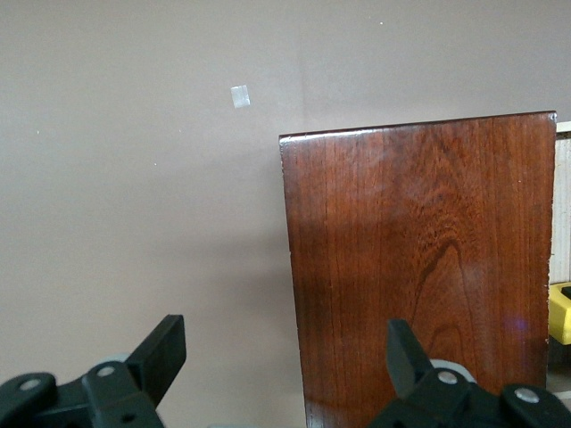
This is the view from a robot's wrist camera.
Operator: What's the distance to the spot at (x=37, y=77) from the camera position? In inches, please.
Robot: 20.0 in
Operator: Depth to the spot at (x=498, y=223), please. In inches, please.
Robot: 13.0 in
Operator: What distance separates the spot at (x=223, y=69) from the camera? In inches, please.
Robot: 19.8 in
